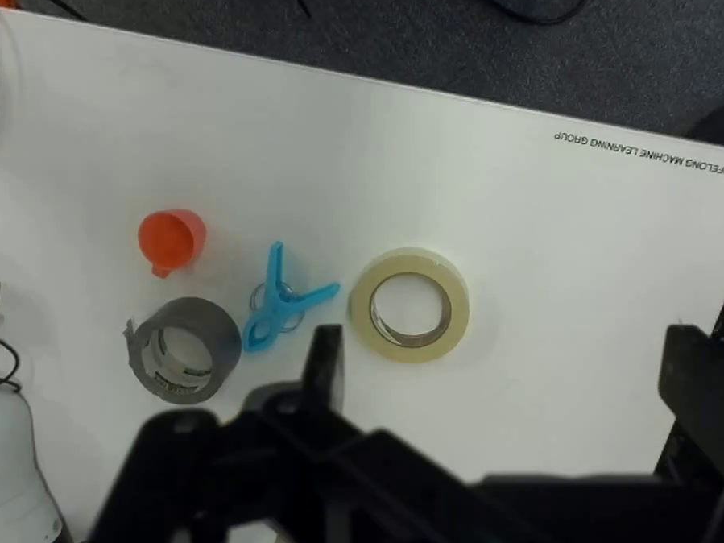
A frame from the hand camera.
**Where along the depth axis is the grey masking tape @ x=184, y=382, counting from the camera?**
~63.5 cm.

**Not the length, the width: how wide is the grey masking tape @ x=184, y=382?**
~11.3 cm.

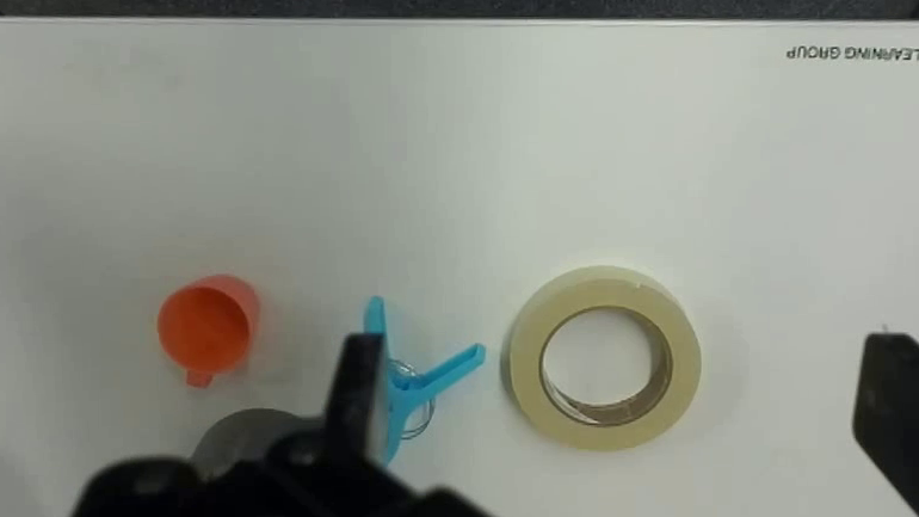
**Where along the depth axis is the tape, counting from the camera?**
~55.9 cm.

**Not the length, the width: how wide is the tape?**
~11.7 cm.

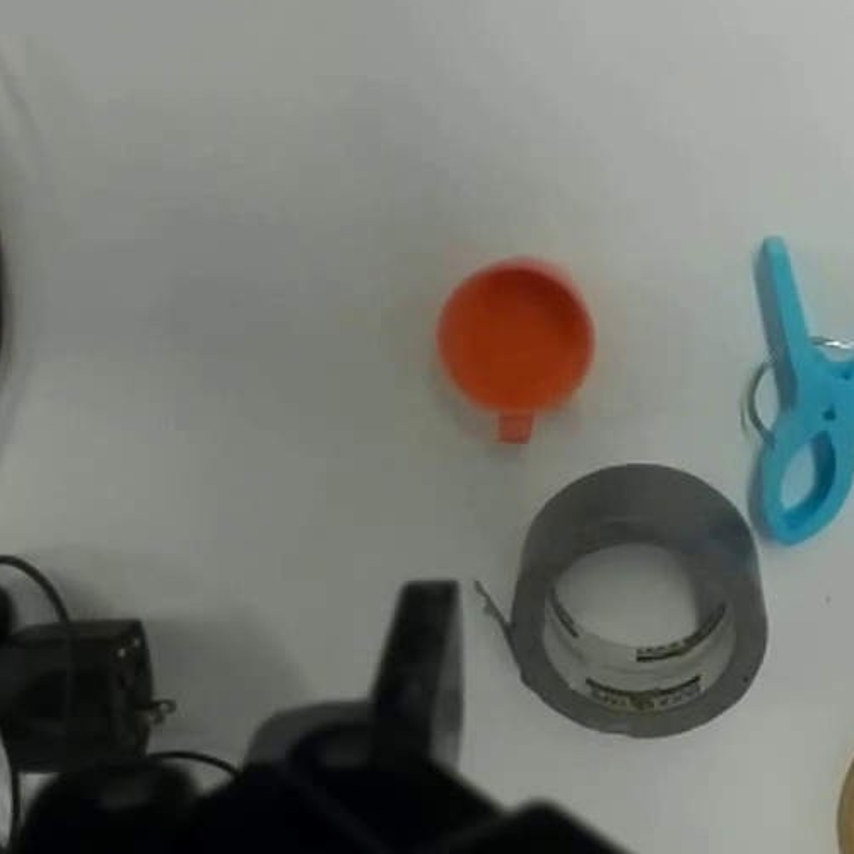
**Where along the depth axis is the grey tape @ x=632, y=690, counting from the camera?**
~52.5 cm.

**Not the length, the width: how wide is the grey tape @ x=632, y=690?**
~9.9 cm.

